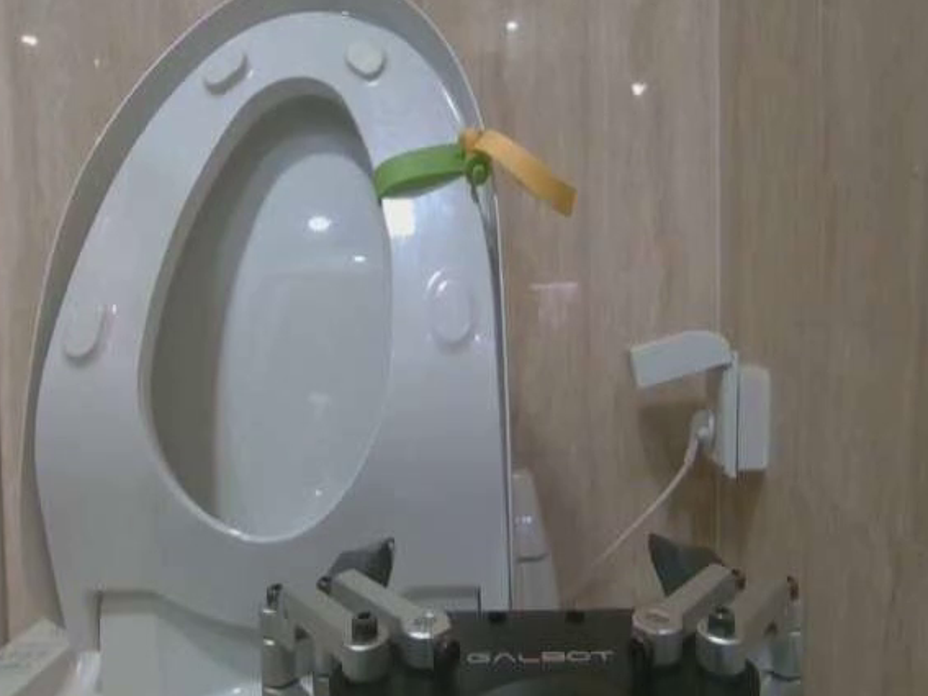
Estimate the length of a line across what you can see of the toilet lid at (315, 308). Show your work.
Real span ~ 37.3 cm
Opposite edges: (40, 327), (497, 296)
Apparent span = sqrt((497 - 40)**2 + (327 - 296)**2) = 458 px
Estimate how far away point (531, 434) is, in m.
0.782
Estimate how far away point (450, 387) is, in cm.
40.6
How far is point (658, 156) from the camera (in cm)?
76.8
